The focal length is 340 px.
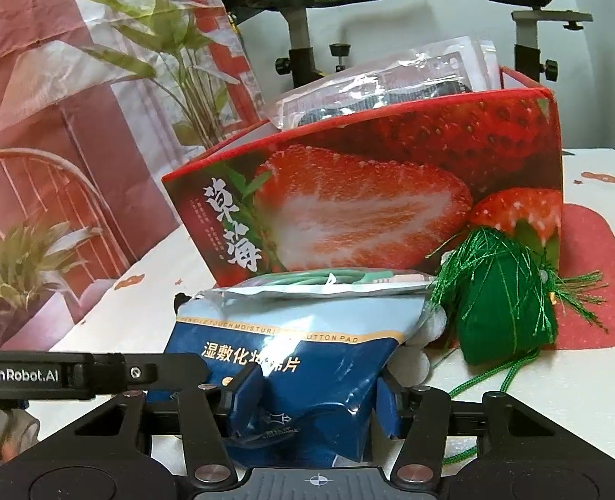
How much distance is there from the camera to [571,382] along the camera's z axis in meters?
0.13

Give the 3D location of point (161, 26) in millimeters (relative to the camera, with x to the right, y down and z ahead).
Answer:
(-306, -483, 568)

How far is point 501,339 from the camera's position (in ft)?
0.49

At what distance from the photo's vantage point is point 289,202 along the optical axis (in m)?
0.25

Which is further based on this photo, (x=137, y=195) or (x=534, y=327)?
(x=137, y=195)

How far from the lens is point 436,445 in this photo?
59 millimetres

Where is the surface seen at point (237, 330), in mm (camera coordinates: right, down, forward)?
(-34, 39, 163)

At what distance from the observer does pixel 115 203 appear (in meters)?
0.52

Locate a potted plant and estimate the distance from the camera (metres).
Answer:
(184,62), 0.625 metres

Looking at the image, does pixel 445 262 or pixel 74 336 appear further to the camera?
pixel 74 336

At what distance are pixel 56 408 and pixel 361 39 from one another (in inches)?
48.26

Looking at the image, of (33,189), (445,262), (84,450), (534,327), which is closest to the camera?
(84,450)

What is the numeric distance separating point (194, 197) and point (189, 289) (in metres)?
0.14

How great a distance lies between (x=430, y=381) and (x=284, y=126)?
1.131 feet

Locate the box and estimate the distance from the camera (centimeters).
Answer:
(377, 200), 21.7 centimeters

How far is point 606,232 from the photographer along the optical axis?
205 mm

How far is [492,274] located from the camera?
0.16 metres

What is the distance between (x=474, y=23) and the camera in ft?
2.59

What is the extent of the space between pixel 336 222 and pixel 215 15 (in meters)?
0.77

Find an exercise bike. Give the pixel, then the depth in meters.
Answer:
(299,39), 0.820 meters

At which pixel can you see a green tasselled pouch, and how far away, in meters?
(501, 320), 0.149 meters
